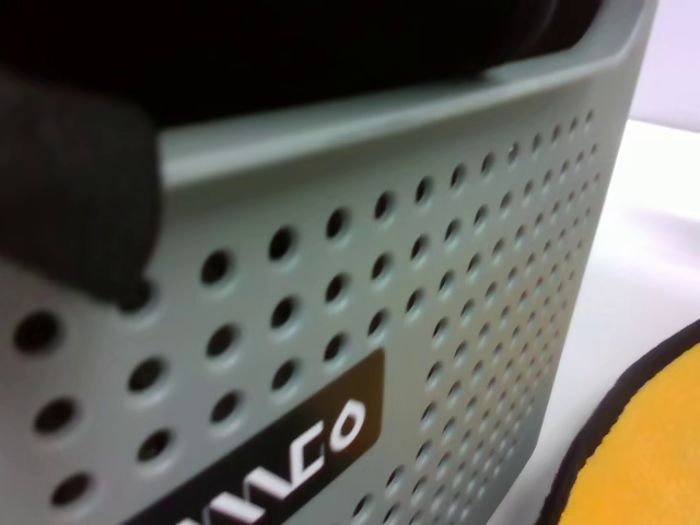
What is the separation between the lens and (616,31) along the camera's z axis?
132 millimetres
